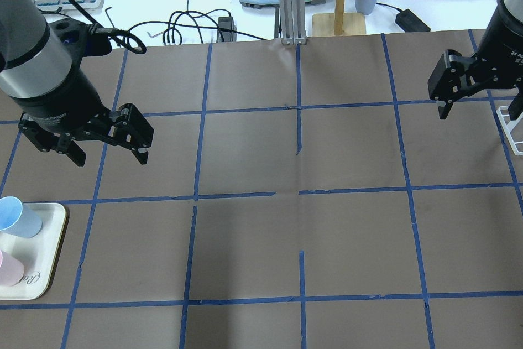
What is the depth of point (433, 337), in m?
0.742
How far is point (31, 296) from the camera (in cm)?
81.0
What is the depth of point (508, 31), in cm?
37.1
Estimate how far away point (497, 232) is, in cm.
82.4
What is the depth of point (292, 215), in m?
0.861
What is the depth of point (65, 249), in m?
0.860
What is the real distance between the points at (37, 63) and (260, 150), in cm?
59.5
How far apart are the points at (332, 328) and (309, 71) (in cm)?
65.8
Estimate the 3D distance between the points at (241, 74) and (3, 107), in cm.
65.0
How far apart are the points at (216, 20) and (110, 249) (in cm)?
77.7
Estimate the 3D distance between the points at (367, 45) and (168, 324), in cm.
85.2
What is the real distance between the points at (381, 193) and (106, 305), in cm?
63.4
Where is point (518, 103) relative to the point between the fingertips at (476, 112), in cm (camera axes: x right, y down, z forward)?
4.2, -0.6, -2.5
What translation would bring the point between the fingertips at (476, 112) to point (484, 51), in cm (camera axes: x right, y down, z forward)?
-4.5, -4.1, -11.1
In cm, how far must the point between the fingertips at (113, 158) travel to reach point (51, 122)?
13.9
